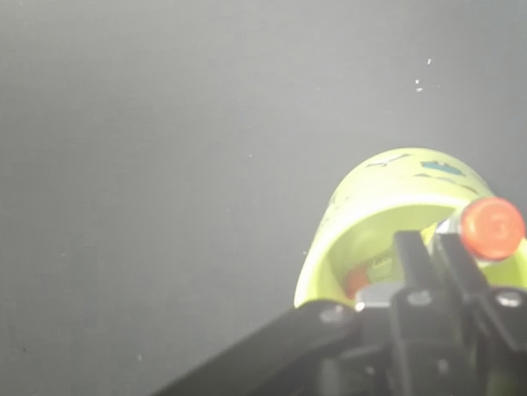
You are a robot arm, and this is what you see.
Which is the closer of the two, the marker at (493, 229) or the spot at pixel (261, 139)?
The marker at (493, 229).
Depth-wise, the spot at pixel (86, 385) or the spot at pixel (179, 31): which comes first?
The spot at pixel (179, 31).
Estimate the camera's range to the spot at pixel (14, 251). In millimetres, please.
342 mm.
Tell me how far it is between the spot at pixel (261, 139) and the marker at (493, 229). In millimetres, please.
158 mm.
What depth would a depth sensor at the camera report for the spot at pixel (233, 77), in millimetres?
295 mm.
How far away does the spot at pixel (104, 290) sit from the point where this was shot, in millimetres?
338 mm.
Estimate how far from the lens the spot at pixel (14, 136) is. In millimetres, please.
324 mm.
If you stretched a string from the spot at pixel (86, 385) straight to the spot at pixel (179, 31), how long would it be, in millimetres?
202 mm.
